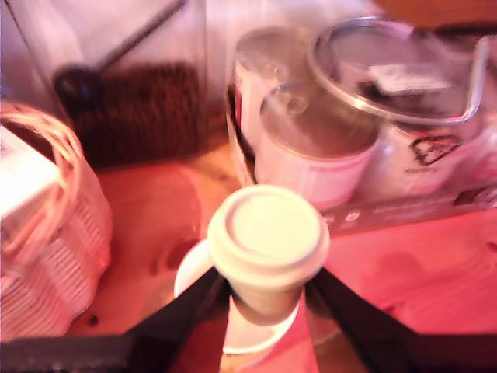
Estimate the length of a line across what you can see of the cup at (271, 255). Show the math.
Physical size ≈ 3.3 cm
Endpoints: (213, 217), (307, 280)
Apparent size = sqrt((307 - 213)^2 + (280 - 217)^2) = 113 px
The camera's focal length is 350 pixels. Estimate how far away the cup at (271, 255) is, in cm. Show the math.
Distance from the camera = focal length * physical size / apparent size = 350 * 3.3 / 113 = 10.2 cm
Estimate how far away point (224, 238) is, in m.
0.099
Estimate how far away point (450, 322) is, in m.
0.307
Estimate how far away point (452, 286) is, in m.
0.329
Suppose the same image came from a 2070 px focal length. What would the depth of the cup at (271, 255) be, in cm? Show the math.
Distance from the camera = focal length * physical size / apparent size = 2070 * 3.3 / 113 = 60.5 cm
